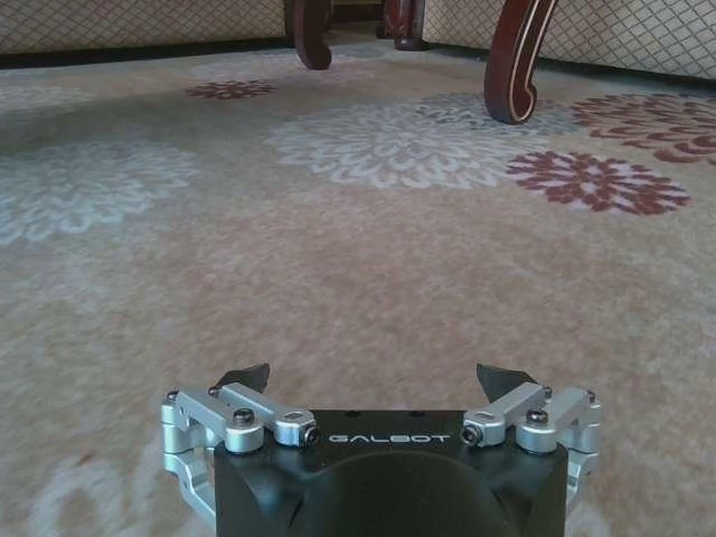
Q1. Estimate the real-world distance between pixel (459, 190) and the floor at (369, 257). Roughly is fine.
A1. 0.19 m

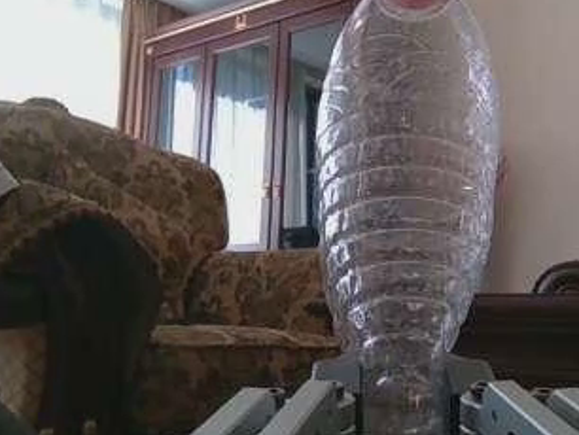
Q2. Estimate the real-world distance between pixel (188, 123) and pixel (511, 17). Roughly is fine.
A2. 1.81 m

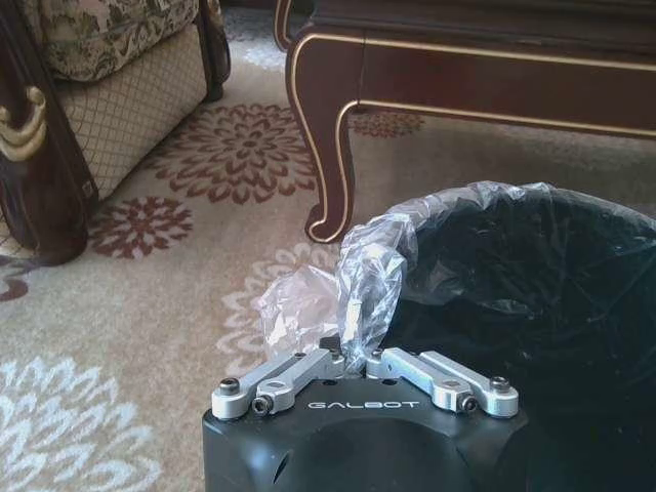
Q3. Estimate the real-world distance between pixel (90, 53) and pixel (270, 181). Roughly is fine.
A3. 0.46 m

